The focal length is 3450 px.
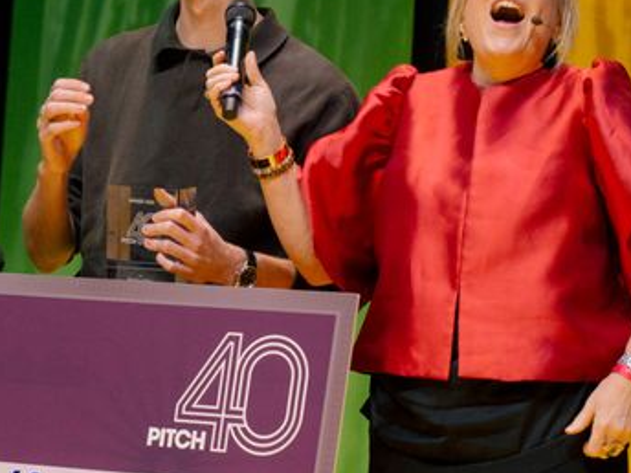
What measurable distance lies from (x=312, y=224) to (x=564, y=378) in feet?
1.86

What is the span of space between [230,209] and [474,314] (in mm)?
715

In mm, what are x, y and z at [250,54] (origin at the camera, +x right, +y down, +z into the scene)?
(-94, -263, 4977)

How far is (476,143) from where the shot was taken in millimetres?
4885

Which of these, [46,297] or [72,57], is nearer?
[46,297]

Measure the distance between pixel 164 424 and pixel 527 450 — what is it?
56 centimetres

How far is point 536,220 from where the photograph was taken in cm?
474

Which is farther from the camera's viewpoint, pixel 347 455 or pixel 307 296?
pixel 347 455

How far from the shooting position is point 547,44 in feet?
16.4

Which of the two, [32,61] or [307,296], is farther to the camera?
[32,61]

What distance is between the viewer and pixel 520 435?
4653 mm

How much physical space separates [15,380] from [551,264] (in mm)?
865

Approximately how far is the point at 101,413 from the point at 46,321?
20 centimetres

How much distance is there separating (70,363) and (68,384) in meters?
0.03

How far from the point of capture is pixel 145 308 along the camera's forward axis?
16.3 ft

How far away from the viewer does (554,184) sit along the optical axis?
4.76 metres

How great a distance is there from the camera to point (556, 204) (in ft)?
15.6

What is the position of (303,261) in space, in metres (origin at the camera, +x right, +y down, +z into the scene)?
(-0.02, 0.04, 5.09)

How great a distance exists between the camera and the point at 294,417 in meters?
4.79

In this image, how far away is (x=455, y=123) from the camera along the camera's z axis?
495 cm

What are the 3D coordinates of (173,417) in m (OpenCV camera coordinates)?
(-0.20, 0.26, 4.88)
